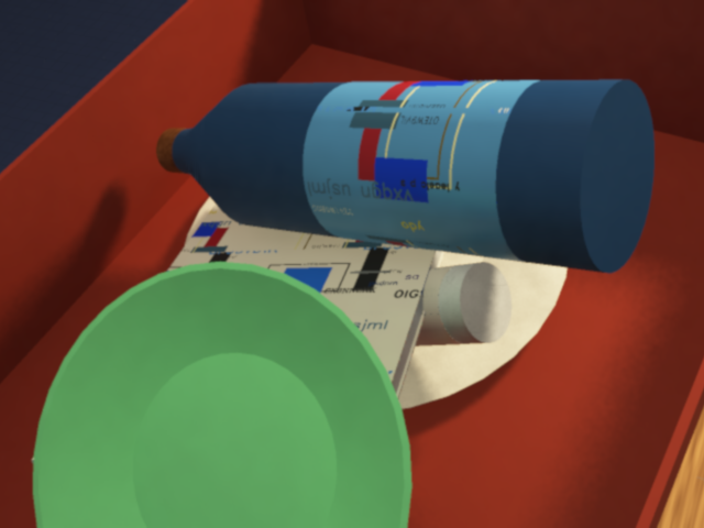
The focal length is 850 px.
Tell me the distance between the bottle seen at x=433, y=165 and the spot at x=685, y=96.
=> 271mm
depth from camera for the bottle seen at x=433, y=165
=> 399mm
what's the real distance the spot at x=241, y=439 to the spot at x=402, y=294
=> 125mm
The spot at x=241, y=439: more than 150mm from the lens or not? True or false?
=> True
